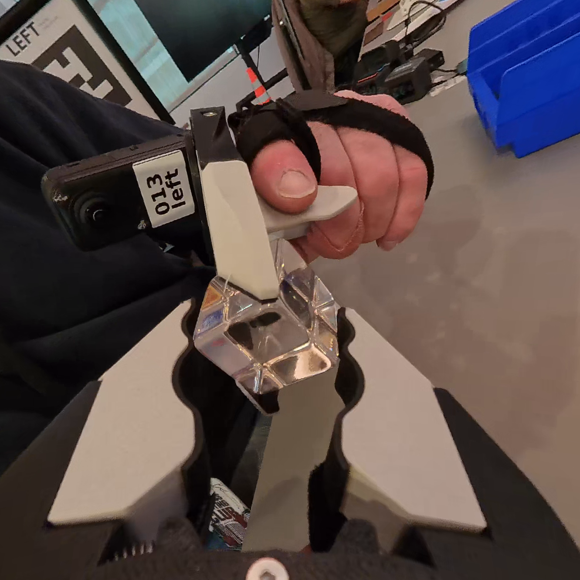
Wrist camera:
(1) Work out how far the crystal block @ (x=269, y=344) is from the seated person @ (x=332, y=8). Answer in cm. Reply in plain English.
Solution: A straight line from the crystal block @ (x=269, y=344) to the seated person @ (x=332, y=8) would be 231.2cm long.
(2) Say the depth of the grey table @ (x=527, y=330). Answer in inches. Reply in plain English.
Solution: The grey table @ (x=527, y=330) is at a depth of 11.5in.
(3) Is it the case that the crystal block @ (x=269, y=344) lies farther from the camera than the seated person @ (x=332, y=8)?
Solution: No.
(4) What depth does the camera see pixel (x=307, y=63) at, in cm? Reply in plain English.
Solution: The distance between the lens and pixel (x=307, y=63) is 214.3cm.
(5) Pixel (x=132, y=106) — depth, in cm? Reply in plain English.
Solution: From the lens, pixel (x=132, y=106) is about 85.4cm away.
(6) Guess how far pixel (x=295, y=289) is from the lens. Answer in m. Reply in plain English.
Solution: The camera sees pixel (x=295, y=289) at a depth of 0.118m.
